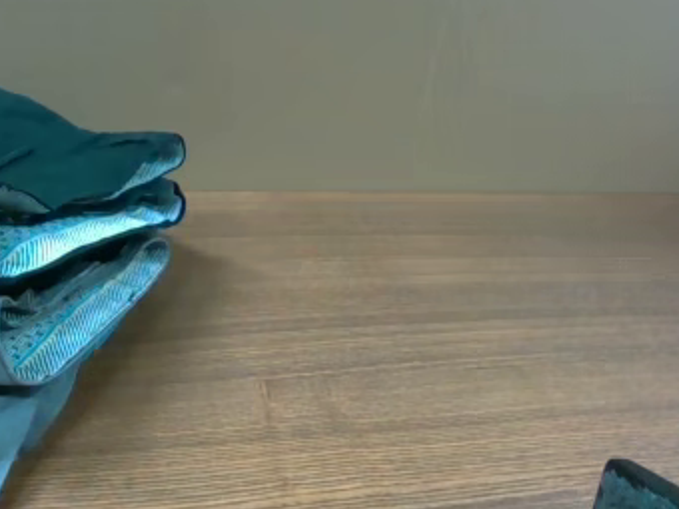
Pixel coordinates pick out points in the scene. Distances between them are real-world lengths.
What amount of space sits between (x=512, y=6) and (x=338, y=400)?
41.8 centimetres

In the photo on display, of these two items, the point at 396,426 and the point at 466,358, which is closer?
the point at 396,426

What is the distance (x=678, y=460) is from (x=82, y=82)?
51.3 cm

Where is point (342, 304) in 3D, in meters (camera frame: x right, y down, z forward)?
(0.001, 0.036, 0.470)

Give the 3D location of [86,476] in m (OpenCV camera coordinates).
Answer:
(-0.122, 0.107, 0.301)

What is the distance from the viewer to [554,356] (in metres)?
0.446

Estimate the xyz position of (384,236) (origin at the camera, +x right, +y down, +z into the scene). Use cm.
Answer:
(3.8, -1.5, 57.5)

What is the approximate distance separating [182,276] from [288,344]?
10.8 cm

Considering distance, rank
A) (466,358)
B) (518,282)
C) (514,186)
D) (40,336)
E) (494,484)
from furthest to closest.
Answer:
(514,186), (518,282), (466,358), (494,484), (40,336)

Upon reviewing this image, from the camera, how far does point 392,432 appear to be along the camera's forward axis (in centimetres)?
35.9

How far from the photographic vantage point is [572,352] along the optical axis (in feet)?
1.489

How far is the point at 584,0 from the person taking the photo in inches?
24.54

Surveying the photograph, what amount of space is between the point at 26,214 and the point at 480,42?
458 millimetres

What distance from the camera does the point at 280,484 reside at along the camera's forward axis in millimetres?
316

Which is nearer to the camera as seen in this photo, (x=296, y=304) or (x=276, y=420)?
(x=276, y=420)

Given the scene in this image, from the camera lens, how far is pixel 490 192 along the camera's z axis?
0.699 meters

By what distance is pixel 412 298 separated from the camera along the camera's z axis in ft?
1.602

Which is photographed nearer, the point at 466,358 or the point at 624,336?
the point at 466,358

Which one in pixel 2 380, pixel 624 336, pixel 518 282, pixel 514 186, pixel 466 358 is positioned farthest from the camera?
pixel 514 186

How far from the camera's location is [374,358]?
16.48 inches

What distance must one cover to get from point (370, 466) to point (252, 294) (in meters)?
0.172

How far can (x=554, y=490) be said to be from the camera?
0.339 metres

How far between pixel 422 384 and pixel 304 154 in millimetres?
299
